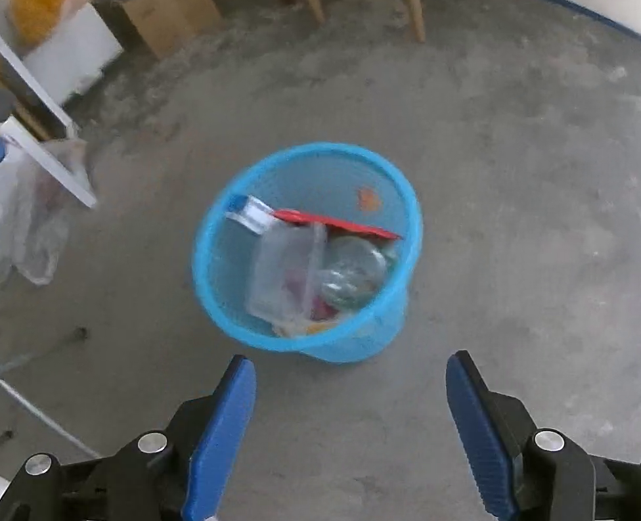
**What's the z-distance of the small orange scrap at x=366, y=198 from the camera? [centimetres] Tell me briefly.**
52.1cm or so.

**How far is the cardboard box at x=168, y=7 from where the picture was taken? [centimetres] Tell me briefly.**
112.0cm, roughly.

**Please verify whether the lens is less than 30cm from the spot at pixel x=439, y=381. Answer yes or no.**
no

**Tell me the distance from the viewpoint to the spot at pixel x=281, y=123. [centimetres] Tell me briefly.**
About 87.2cm.

